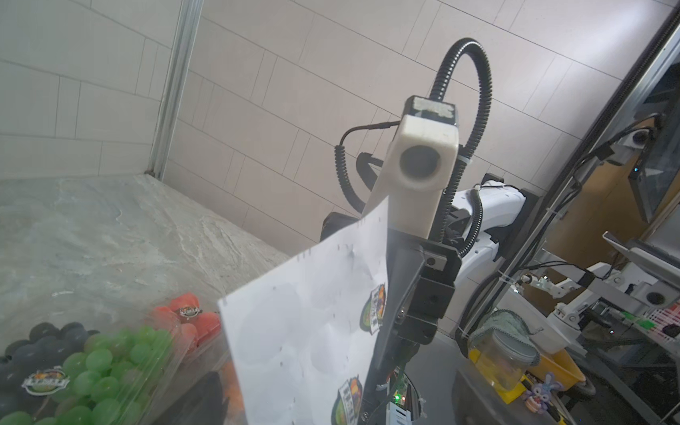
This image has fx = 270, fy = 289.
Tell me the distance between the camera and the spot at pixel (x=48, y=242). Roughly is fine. It's about 406mm away.
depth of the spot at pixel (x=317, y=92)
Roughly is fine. Its depth is about 684mm.
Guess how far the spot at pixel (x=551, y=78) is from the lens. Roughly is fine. Estimated at 568mm.
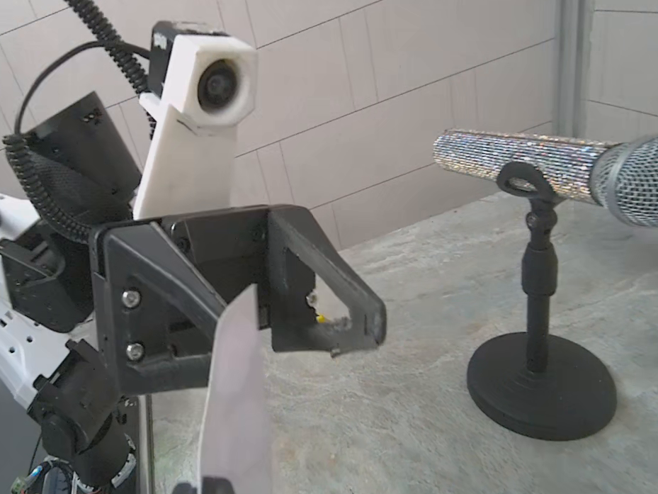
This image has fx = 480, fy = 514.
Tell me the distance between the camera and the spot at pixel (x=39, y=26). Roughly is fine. It's about 553mm away.
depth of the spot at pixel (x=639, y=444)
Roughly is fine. Its depth is about 480mm.
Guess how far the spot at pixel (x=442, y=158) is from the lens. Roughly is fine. Estimated at 507mm.
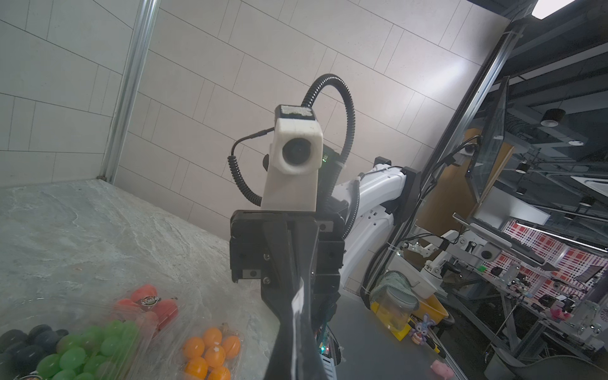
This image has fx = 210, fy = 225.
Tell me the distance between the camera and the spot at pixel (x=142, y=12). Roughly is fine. It's about 613mm away.
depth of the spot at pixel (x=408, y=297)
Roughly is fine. Its depth is about 616mm.
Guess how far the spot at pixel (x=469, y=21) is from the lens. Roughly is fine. Estimated at 583mm.
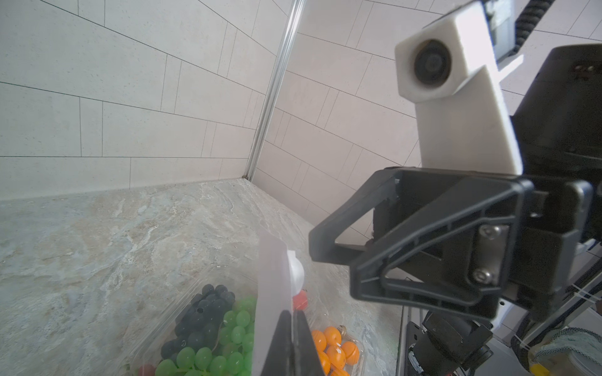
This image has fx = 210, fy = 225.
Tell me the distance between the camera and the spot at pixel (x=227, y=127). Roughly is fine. It's about 726mm away.
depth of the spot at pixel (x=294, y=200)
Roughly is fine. Its depth is about 844mm.
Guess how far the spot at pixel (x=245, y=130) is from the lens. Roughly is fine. Estimated at 796mm.
